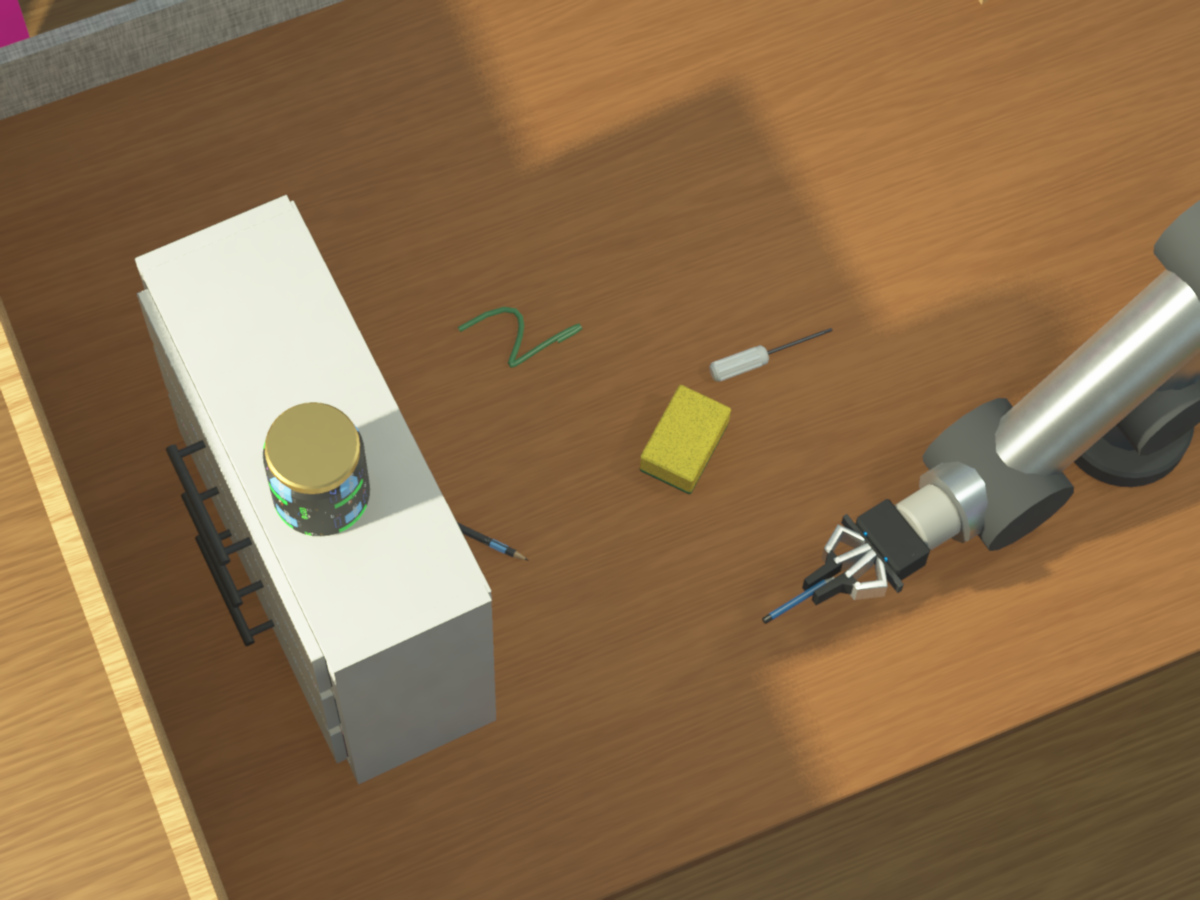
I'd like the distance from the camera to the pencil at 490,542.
281 centimetres
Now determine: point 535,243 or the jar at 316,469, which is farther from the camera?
Point 535,243
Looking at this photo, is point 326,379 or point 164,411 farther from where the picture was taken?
Point 164,411
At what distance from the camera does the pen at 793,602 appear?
268 centimetres
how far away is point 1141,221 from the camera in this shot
298 centimetres
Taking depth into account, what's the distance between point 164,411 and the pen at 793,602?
71 centimetres
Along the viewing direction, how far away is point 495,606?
279 centimetres
